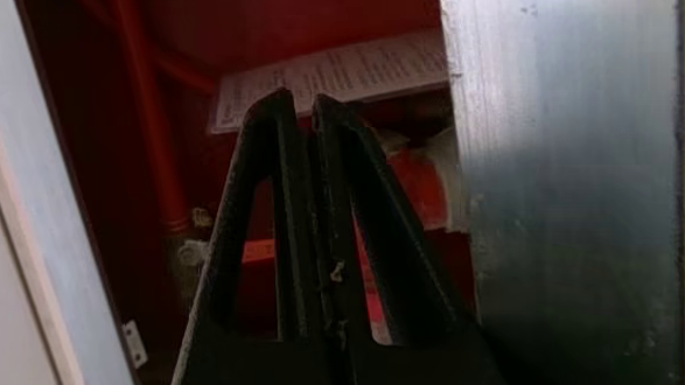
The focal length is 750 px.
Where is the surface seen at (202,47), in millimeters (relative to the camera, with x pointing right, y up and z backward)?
(-125, 129, -653)

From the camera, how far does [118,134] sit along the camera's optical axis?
2.055 feet

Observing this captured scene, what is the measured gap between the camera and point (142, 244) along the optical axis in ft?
2.19

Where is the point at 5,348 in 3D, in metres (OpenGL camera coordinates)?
(-0.378, -0.175, -0.816)

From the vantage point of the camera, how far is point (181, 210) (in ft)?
2.08

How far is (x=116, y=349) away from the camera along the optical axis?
22.58 inches

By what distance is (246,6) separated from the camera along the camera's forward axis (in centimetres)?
64.3

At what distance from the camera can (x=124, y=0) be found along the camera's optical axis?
1.842 feet

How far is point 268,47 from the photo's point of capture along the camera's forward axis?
25.91 inches

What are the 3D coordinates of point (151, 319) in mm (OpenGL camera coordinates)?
(-179, -116, -692)

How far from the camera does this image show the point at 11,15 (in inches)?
18.07

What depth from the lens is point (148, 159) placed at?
0.62 meters

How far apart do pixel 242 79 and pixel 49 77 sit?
0.17m
